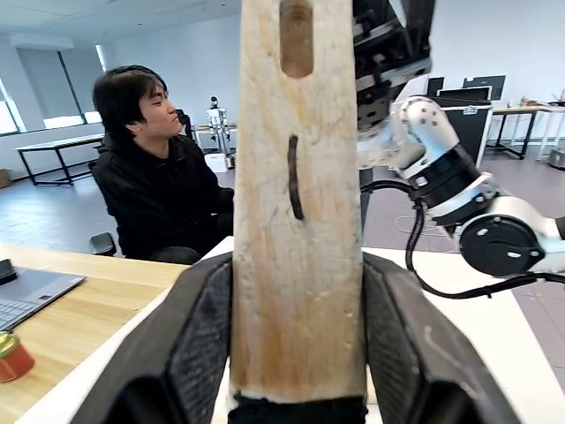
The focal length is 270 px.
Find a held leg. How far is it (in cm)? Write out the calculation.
Pixel: (296, 132)
Opposite edges: (234, 212), (359, 212)
Size in pixels = 359 - 234 = 125 px
Physical size ≈ 3.9 cm
Distance = focal length * physical size / size in pixels = 270 * 3.9 / 125 = 8.4 cm
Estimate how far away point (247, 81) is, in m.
0.084
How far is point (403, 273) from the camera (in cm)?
7.4
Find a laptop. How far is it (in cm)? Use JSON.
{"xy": [27, 297], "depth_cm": 61.9}
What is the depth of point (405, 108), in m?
0.269
